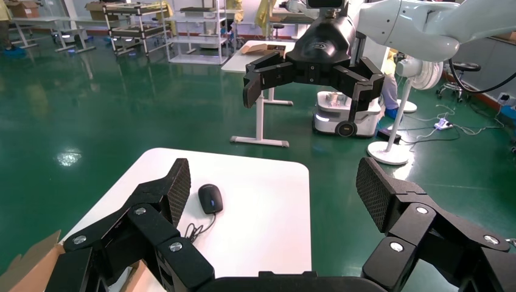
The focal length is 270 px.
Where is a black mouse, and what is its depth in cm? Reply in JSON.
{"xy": [210, 198], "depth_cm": 70.1}
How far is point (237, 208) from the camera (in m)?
0.720
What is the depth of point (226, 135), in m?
2.563
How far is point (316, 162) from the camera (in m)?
2.205
